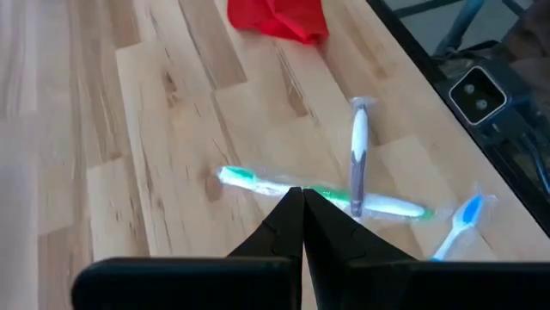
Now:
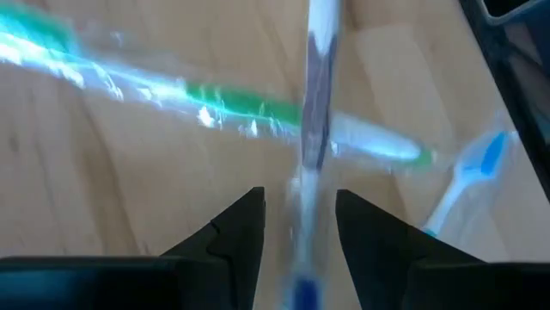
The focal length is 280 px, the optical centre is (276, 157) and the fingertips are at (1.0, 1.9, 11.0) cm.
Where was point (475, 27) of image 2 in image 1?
[467, 129]
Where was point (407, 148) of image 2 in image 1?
[418, 208]
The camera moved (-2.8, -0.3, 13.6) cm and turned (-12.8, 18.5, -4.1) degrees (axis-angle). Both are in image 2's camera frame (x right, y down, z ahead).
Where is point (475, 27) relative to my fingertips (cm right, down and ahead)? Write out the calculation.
Match in image 1: (467, 129)
Lens distortion: small
With the camera's turn undone = (467, 129) rotated by (12.8, -18.5, 4.1) degrees = (363, 81)
Parallax in x = 363 - 475 = -112 px
Pixels from centre = 363 - 276 = 87 px
Depth = (focal length * move right - pixels from centre * move ahead) / parallax = (280 * (-2.8) - 87 * 13.6) / (-112) = (-784 - 1183.2) / (-112) = -1967.2 / (-112) = 17.6 cm
Right of the camera ~ 12.8 cm
Down from the camera ~ -8.2 cm
Offset = (right, down, depth) - fingertips = (12.8, -8.2, 17.6) - (1.0, 1.9, 11.0) = (11.8, -10.1, 6.6) cm
Between the fingers? no
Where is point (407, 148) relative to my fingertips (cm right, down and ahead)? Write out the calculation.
Match in image 1: (418, 208)
Lens distortion: small
With the camera's turn undone = (418, 208) rotated by (12.8, -18.5, 4.1) degrees = (314, 148)
Parallax in x = 314 - 407 = -93 px
Pixels from centre = 314 - 276 = 38 px
Depth = (focal length * move right - pixels from centre * move ahead) / parallax = (280 * (-2.8) - 38 * 13.6) / (-93) = (-784 - 516.8) / (-93) = -1300.8 / (-93) = 14.0 cm
Right of the camera = (x - centre x) * depth / focal length = (407 - 276) * 14.0 / 280 = 6.5 cm
Down from the camera = (y - centre y) * depth / focal length = (148 - 157) * 14.0 / 280 = -0.5 cm
Offset = (right, down, depth) - fingertips = (6.5, -0.5, 14.0) - (1.0, 1.9, 11.0) = (5.5, -2.4, 3.0) cm
Between the fingers? no
